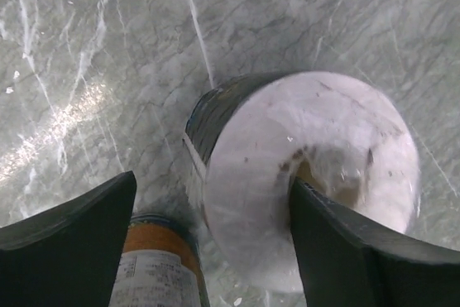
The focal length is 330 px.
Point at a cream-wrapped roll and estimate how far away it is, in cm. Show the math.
Location: (325, 124)
Opposite edges: (210, 229), (402, 120)
Span in the image = sqrt((402 - 210)^2 + (229 - 120)^2) = 221 px
Actual span: about 9.1 cm
Depth = focal length * actual span / span in the image = 330 * 9.1 / 221 = 13.6 cm
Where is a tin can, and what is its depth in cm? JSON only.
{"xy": [160, 299], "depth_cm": 14.3}
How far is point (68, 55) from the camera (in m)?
0.20
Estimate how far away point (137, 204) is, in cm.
23.1
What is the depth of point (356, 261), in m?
0.07
